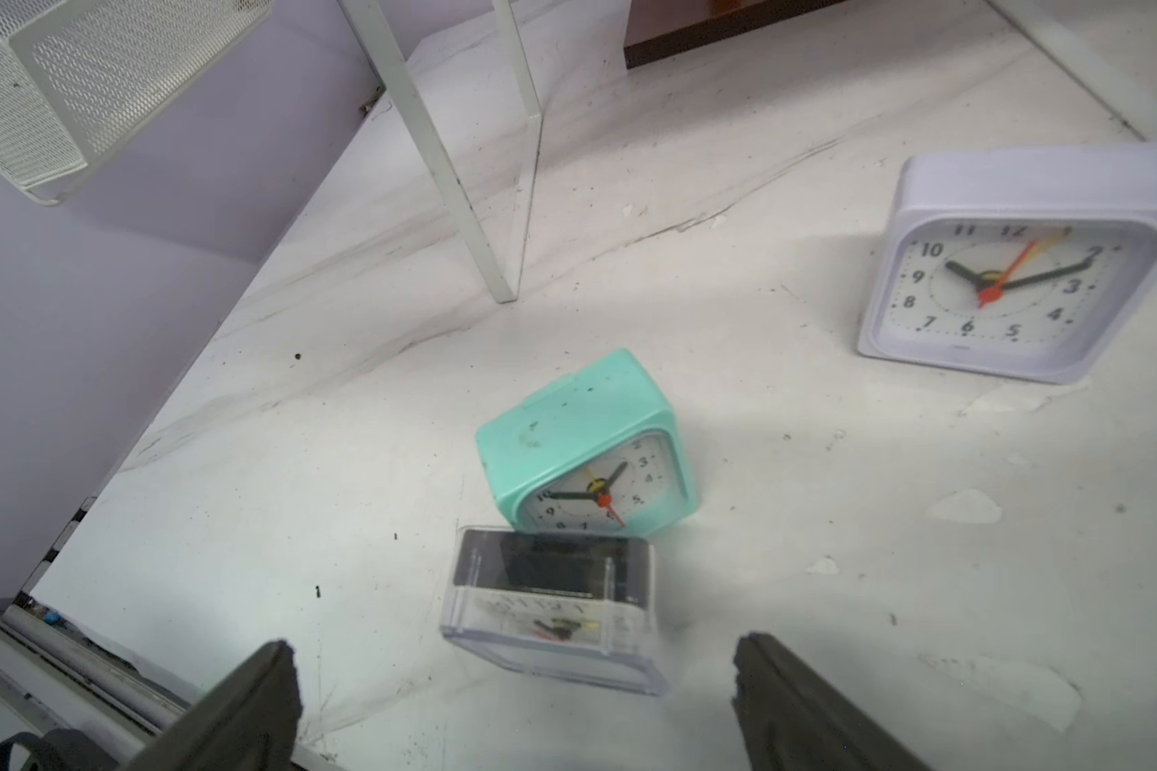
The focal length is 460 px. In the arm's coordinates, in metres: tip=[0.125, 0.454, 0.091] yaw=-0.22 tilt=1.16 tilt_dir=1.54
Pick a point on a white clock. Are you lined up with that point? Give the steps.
White clock: at (1033, 237)
Going straight down, the gripper lands at: (606, 707)
Error right in the image ≈ 0.145 m
Error up in the image ≈ 0.096 m
Image right, in the arm's axes = (cos(yaw), sin(yaw)) = (cos(-0.22), sin(-0.22)) = (0.976, -0.218)
Image up, in the arm's axes = (-sin(yaw), cos(yaw)) = (0.218, 0.976)
Move = error right × image right + error up × image up = 0.145 × (0.976, -0.218) + 0.096 × (0.218, 0.976) = (0.162, 0.062) m
Target = tip + move = (0.125, 0.454) + (0.162, 0.062) = (0.287, 0.516) m
Length of the move = √(0.162² + 0.062²) = 0.173 m
Lined up (within 0.02 m)? 0.173 ≥ 0.02, so no
